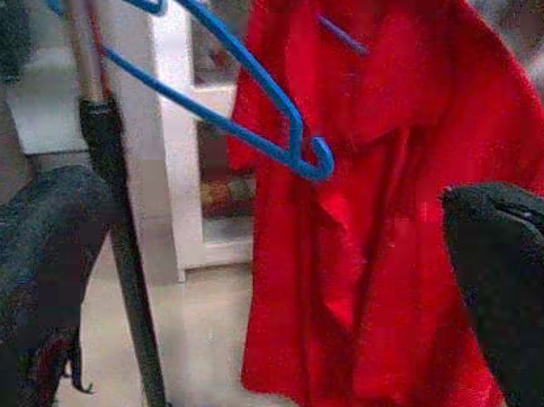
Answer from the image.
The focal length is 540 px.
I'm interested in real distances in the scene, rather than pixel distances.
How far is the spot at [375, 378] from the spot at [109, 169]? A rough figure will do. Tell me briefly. 0.33 meters
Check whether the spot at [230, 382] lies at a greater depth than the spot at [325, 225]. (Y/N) Y
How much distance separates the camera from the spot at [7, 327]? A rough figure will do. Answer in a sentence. The spot at [7, 327] sits about 0.06 meters away.
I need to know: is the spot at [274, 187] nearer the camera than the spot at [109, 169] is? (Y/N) N
